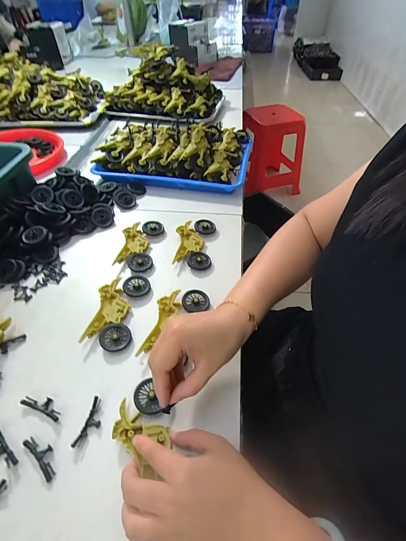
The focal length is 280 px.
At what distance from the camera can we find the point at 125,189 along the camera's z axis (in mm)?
577

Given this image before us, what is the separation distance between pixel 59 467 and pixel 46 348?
0.450 ft

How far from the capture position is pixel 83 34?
3.969 feet

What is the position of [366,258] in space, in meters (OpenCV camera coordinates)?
(0.125, -0.009, 0.215)

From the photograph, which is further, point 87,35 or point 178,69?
point 87,35

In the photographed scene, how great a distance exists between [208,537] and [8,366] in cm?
27.9

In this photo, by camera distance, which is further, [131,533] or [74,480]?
[74,480]

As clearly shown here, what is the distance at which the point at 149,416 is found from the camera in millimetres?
290

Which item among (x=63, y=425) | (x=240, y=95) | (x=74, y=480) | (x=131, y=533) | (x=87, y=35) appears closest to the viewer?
(x=131, y=533)

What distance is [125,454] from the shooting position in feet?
0.901

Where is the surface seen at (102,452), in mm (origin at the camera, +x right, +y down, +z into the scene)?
(-99, 178, 275)

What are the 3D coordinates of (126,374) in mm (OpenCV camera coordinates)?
(-89, 123, 330)

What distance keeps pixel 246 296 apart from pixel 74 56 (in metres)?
1.510

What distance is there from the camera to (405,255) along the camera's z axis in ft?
0.631

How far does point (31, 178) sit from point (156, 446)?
51.4cm

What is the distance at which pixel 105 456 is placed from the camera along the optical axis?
0.896ft

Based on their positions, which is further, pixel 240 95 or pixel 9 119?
pixel 240 95

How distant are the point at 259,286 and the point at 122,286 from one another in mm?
201

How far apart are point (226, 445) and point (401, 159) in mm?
285

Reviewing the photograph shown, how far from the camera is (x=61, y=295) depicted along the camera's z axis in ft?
1.347

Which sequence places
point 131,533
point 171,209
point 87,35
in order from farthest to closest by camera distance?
point 87,35 > point 171,209 > point 131,533

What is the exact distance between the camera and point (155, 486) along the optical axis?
22.3 cm

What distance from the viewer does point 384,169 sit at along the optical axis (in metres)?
0.234
